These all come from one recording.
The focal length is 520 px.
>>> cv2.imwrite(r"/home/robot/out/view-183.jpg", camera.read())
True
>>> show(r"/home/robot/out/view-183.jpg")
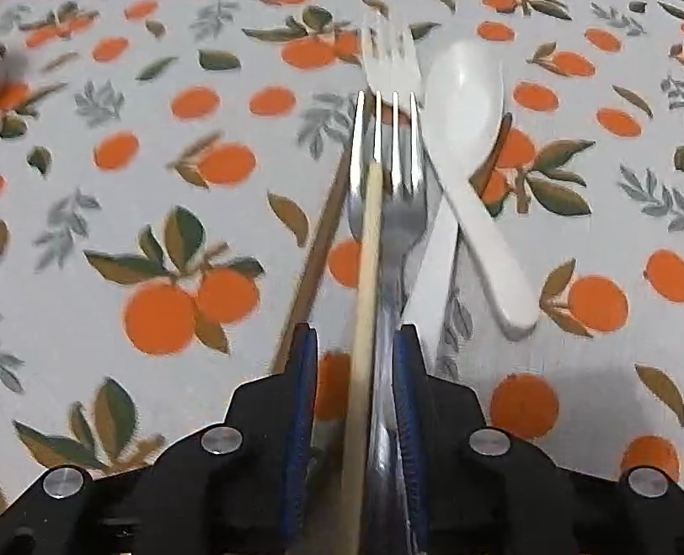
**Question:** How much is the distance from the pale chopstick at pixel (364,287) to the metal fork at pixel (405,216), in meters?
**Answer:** It's about 0.035m.

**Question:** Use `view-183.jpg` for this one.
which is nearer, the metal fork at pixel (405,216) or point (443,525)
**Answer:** Point (443,525), by the look of it.

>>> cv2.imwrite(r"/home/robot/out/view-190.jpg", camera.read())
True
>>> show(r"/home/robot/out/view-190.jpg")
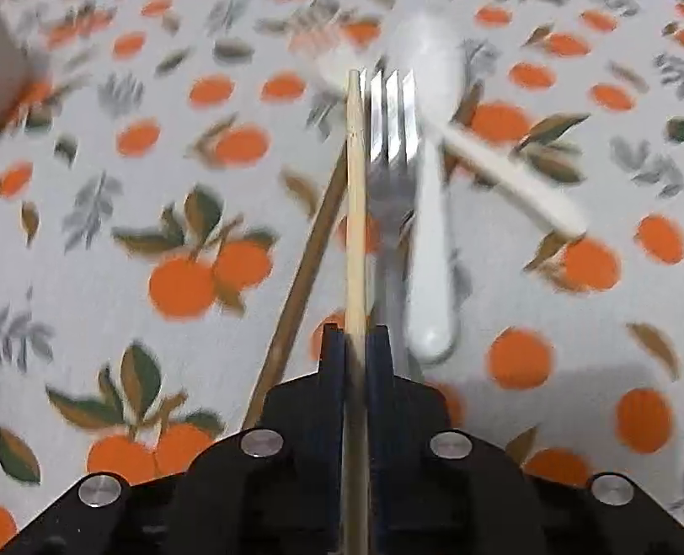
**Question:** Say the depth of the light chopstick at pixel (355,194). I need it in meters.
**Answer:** It's about 0.153m away.

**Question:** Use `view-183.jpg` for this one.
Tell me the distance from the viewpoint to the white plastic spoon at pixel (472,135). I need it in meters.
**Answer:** About 0.182m.

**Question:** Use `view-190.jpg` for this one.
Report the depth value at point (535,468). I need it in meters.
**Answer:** It's about 0.134m away.

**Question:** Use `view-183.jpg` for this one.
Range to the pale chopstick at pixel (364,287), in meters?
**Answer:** Estimated at 0.149m.

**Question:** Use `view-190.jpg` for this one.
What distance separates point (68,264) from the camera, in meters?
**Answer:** 0.183m from the camera.

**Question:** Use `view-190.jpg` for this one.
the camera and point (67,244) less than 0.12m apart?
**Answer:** Nope

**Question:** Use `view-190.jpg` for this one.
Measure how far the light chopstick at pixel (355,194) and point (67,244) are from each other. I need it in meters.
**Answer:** roughly 0.119m

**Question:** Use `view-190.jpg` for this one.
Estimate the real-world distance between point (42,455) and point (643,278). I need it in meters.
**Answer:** roughly 0.212m

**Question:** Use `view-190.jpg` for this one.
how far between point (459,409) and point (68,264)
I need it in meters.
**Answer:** Roughly 0.151m.

